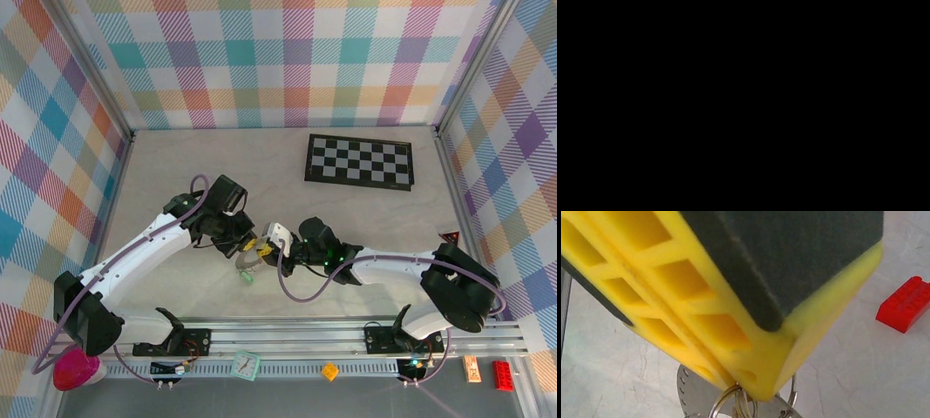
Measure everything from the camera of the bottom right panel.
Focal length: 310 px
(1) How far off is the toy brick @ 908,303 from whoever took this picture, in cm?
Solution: 30.2
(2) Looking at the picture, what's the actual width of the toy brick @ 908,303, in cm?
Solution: 3.4
